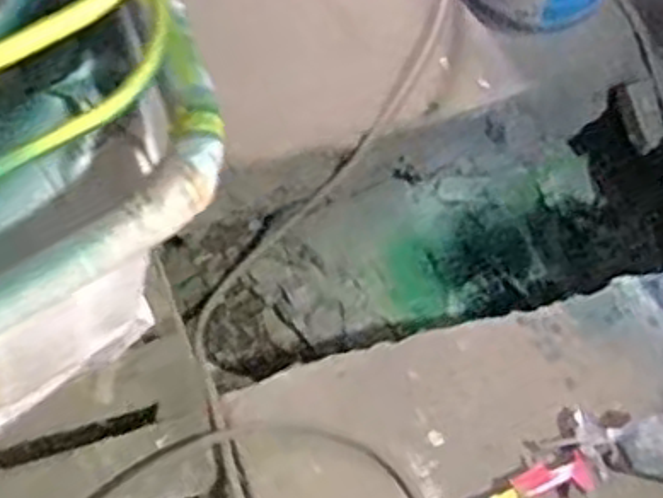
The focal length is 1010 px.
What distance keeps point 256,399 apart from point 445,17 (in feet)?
2.641

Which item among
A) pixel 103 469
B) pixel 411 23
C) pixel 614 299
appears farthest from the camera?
pixel 411 23

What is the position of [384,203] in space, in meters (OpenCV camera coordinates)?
(0.097, -0.083, 1.886)

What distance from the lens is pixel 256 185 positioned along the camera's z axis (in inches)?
71.39

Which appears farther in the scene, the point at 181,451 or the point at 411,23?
the point at 411,23

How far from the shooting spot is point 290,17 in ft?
5.963

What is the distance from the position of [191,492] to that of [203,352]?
39.6 centimetres

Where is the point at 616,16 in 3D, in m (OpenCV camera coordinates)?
(0.491, -0.401, 1.796)

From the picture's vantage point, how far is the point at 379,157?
186.8 centimetres

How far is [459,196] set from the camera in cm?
194.0

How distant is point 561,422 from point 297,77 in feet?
2.480

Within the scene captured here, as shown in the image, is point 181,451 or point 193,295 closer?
point 181,451

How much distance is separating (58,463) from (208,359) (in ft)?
1.309

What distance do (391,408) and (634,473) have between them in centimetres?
36.1

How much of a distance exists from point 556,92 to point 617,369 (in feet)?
1.872

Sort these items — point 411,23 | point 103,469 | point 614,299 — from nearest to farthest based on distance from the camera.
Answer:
1. point 103,469
2. point 614,299
3. point 411,23

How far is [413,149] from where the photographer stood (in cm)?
189.0

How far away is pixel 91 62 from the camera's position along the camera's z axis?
78.5 cm

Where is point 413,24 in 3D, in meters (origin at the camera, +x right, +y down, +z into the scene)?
(0.146, -0.403, 1.853)

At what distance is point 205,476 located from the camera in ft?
4.687

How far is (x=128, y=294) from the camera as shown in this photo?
0.894 m

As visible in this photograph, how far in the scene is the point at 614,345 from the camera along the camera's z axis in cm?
162.0

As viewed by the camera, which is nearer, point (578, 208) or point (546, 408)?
point (546, 408)
